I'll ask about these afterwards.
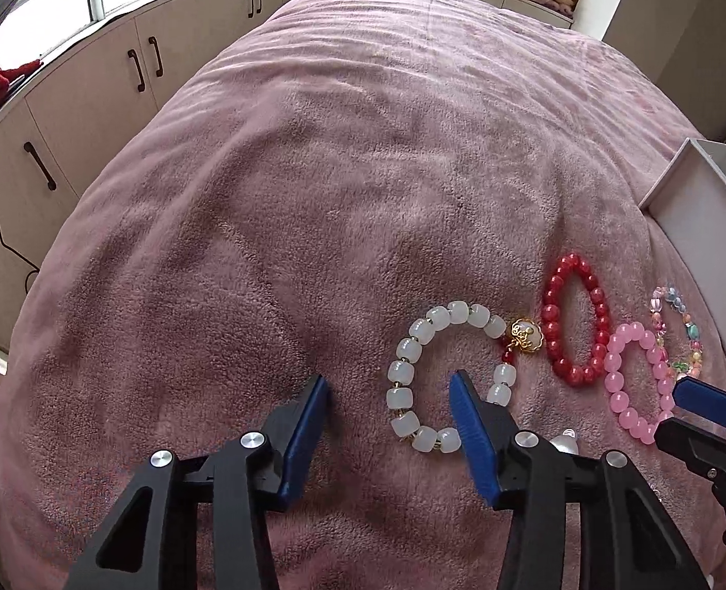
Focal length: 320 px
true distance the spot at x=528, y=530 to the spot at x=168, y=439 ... 12.5 centimeters.
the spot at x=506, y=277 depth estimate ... 14.7 centimeters.
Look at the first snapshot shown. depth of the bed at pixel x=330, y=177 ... 16.1 centimeters.
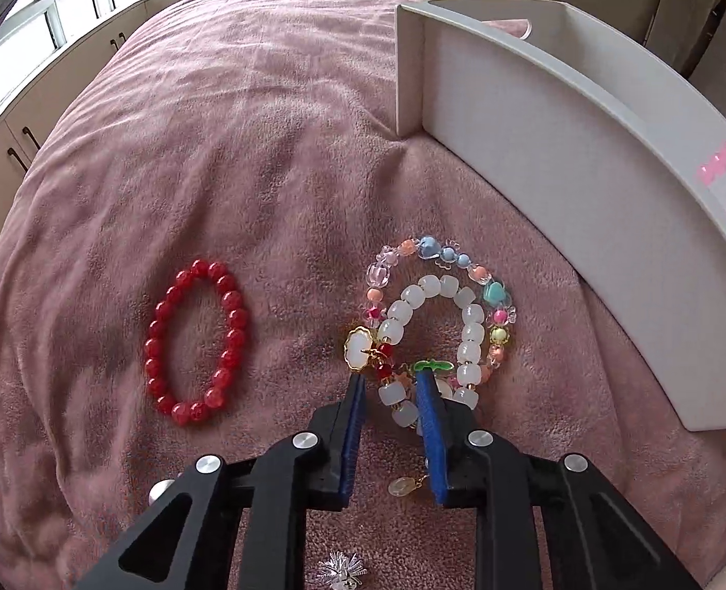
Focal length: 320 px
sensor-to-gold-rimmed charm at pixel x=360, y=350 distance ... 13.3 centimeters.
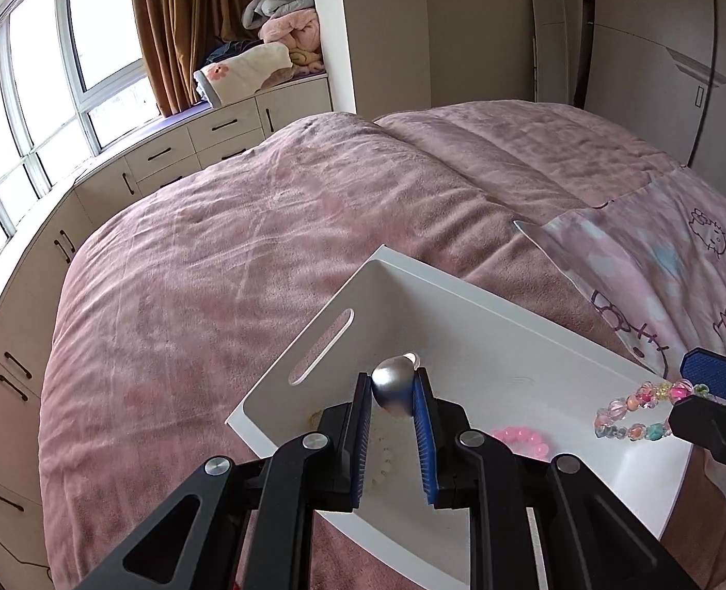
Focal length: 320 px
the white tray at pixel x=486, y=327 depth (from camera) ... 22.2 centimeters.
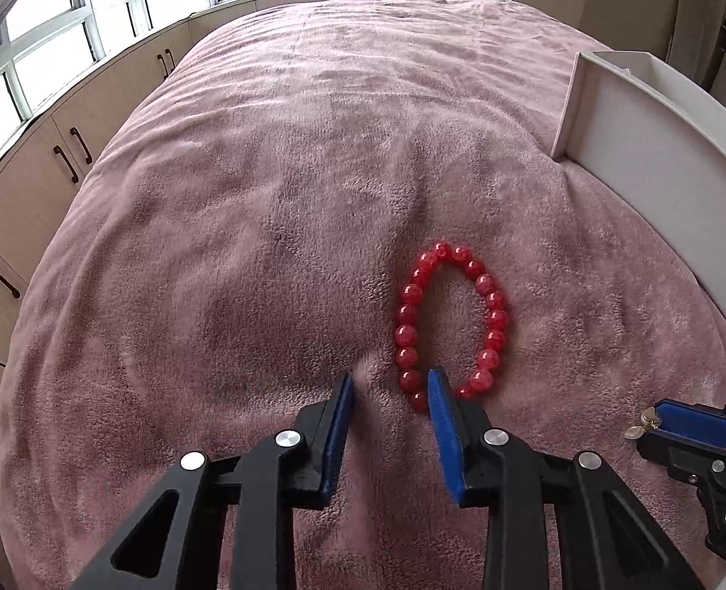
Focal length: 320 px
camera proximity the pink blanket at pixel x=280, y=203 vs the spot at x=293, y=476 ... The spot at x=293, y=476.
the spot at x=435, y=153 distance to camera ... 18.3 centimeters.
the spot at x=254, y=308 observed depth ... 13.4 centimeters.
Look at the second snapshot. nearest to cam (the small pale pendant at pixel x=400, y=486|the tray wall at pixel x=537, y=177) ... The small pale pendant.
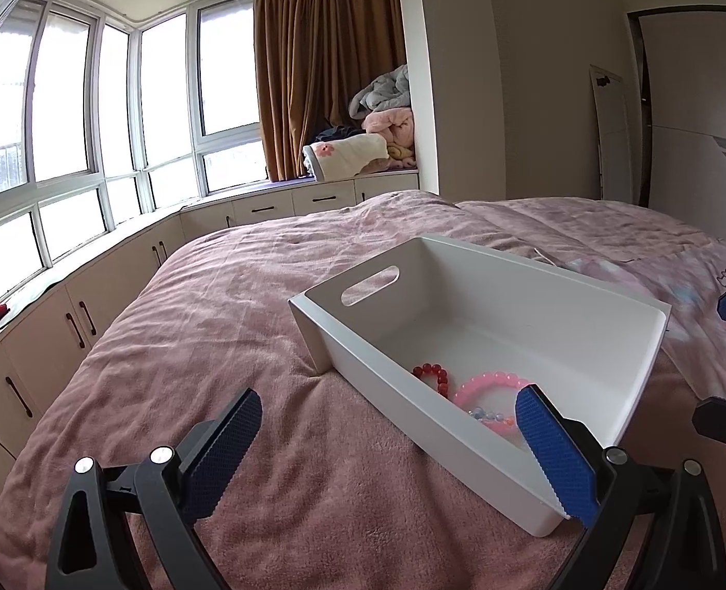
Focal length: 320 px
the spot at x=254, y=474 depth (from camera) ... 22.7 centimeters.
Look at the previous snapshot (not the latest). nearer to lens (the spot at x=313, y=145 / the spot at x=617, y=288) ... The spot at x=617, y=288.
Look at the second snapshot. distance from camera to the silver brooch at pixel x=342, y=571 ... 9.4 centimeters.
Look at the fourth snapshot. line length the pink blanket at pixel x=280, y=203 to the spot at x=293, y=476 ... 13.6 centimeters.
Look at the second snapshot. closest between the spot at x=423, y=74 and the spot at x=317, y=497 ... The spot at x=317, y=497.
